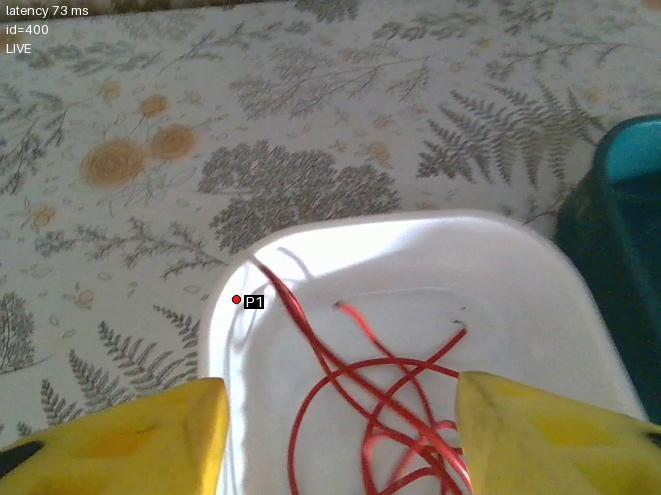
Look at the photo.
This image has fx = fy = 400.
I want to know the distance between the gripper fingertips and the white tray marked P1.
90 mm
